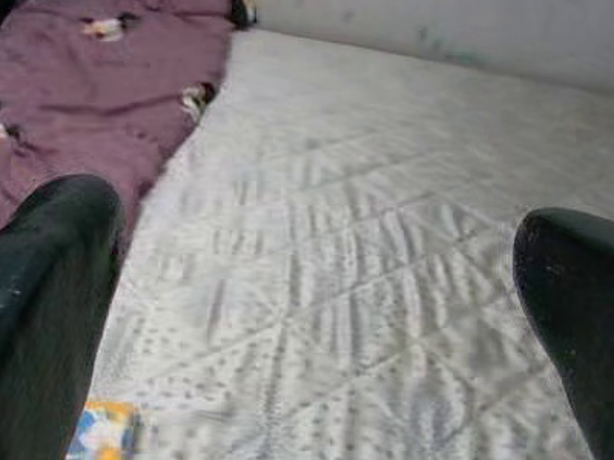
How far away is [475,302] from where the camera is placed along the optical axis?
28.60 inches

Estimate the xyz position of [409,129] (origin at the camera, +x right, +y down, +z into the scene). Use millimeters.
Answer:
(179, -179, 1106)

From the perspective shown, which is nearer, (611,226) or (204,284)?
(611,226)

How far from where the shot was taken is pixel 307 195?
0.857 m

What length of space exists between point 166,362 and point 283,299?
148 millimetres

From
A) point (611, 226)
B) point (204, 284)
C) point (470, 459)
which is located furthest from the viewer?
point (204, 284)

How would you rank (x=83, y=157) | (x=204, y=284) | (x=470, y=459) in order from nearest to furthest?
(x=470, y=459) → (x=204, y=284) → (x=83, y=157)

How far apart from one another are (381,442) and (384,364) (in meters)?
0.092

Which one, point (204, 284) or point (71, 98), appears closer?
point (204, 284)

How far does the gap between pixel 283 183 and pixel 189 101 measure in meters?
0.240

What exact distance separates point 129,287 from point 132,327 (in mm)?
57

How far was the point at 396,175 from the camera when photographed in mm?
949

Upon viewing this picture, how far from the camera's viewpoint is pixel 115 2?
1262mm

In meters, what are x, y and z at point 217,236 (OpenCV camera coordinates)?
(-0.109, 0.008, 0.744)

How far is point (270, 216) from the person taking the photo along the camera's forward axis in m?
0.798

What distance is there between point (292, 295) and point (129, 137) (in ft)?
1.144

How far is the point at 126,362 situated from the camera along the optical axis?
568 mm

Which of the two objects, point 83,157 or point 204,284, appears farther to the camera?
point 83,157

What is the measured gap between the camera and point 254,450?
1.703ft

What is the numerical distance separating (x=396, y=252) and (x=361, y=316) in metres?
0.136

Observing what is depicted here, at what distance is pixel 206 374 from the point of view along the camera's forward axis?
57.3 centimetres

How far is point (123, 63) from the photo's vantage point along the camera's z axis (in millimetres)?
1055

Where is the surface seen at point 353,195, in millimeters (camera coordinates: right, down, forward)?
(64, -49, 878)
